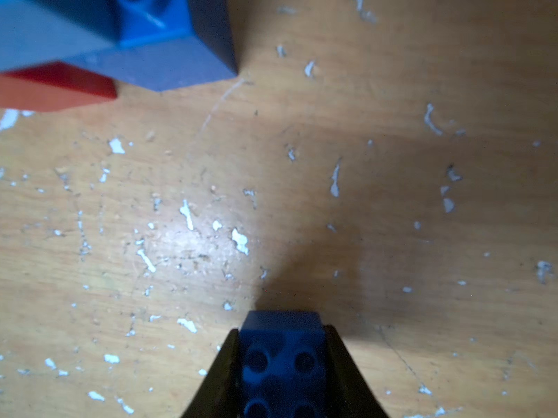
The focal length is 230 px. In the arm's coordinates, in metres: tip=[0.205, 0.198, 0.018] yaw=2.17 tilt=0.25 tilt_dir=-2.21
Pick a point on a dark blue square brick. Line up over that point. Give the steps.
Dark blue square brick: pixel (283, 357)
Where the gripper would land: (275, 341)
Error right in the picture ≈ 0.004 m
Error up in the picture ≈ 0.006 m, ignoring height (the point only appears below the landing spot because of the viewpoint)
Picture right, in the arm's axes = (cos(yaw), sin(yaw)) = (cos(2.17), sin(2.17)) = (-0.564, 0.826)
Picture up, in the arm's axes = (-sin(yaw), cos(yaw)) = (-0.826, -0.564)
Move = error right × picture right + error up × picture up = 0.004 × (-0.564, 0.826) + 0.006 × (-0.826, -0.564) = (-0.007, 0.000) m
New position = tip + move = (0.205, 0.198) + (-0.007, 0.000) = (0.198, 0.198) m
Distance to move = √((-0.007)² + 0.000²) = 0.007 m
Lined up to begin with (within 0.02 m)? 0.007 < 0.02, so yes
